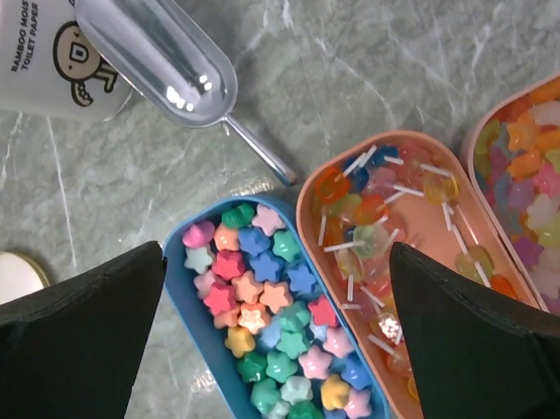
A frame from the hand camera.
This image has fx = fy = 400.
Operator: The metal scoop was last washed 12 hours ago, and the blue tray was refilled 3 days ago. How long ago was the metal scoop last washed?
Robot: 12 hours ago
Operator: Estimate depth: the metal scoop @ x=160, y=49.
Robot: ~25.6cm
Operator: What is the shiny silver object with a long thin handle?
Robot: It is a metal scoop.
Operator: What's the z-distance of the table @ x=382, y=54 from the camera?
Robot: ~26.2cm
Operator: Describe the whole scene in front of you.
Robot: A grey marbled surface holds a blue tray of colorful star-shaped pieces and pink trays of other colorful items, one of them containing small pieces with white sticks. A metal scoop lies near the top beside a white package labeled as bamboo moist toilet paper. The two dark fingers of my gripper reach in from the left and right edges.
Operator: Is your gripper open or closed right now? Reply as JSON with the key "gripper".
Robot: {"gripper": "open"}
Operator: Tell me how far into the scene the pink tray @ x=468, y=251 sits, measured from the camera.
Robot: ~25.2cm
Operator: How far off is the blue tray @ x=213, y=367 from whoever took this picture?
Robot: ~27.7cm
